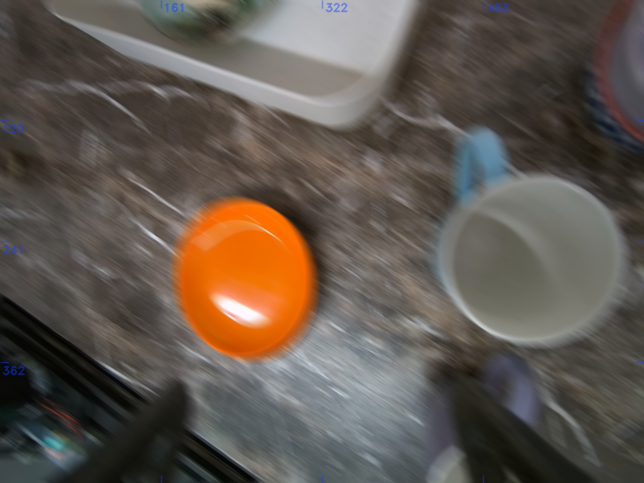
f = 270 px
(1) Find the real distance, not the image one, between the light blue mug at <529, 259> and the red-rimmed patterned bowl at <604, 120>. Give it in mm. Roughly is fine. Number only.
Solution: 97
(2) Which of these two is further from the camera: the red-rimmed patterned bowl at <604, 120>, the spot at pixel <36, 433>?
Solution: spot at pixel <36, 433>
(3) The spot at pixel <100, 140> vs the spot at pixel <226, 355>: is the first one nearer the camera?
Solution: No.
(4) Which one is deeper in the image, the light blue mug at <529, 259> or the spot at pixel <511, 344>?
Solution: spot at pixel <511, 344>
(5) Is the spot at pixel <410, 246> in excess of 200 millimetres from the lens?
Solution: Yes.
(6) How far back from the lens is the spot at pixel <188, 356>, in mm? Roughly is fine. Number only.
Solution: 322
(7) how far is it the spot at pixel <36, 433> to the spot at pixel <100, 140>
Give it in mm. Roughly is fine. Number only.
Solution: 397
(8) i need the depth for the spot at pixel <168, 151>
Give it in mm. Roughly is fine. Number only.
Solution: 322
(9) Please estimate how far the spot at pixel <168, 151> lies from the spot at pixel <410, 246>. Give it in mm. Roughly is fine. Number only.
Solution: 295
